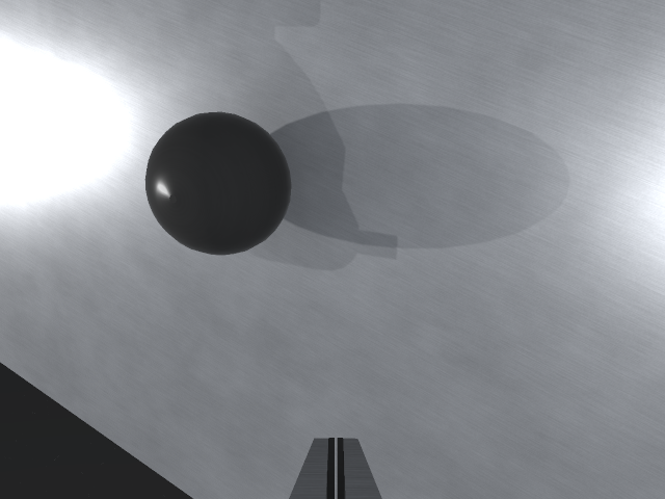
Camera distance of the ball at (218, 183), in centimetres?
Around 17.7 centimetres.
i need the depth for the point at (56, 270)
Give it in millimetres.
Around 327 millimetres.
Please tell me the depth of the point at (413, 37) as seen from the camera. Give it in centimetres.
Around 19.0 centimetres.
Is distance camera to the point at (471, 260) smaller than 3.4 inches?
No.
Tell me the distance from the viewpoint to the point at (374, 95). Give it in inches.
Around 8.0 inches.
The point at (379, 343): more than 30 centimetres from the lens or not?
No.
